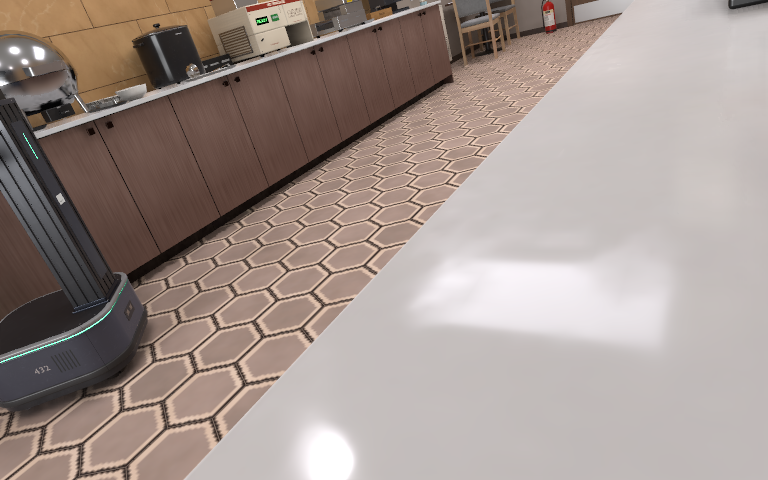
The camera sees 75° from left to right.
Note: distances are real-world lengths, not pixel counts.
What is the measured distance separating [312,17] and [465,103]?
158.8 cm

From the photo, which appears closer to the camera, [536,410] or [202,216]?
[536,410]

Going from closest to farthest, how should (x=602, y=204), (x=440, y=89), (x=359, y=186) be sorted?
1. (x=602, y=204)
2. (x=359, y=186)
3. (x=440, y=89)

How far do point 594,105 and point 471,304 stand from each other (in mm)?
204

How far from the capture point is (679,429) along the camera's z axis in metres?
0.093

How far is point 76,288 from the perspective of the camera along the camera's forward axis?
5.696 feet

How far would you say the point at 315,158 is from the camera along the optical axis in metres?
3.757

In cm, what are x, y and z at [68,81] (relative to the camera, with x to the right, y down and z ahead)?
(-148.3, -74.5, 234.6)

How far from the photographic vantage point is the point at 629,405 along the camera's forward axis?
10.0 cm

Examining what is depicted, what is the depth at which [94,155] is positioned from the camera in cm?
231.9

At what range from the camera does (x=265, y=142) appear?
10.480 ft

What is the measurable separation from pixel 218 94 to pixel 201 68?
378 millimetres

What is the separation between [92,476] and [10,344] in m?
0.621

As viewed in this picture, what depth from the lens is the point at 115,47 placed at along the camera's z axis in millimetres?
3031

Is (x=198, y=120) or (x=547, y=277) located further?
(x=198, y=120)

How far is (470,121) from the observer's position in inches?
146.88

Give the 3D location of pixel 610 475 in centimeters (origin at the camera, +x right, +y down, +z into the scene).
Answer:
(4.0, 4.2, 8.8)

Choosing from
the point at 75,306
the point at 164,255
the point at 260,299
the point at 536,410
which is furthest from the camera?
the point at 164,255

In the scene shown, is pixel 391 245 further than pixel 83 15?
No

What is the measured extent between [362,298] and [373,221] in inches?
90.79

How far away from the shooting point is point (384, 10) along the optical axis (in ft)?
15.749

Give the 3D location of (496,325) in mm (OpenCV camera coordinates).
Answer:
(30, 23, 135)

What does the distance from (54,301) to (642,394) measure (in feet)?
7.410
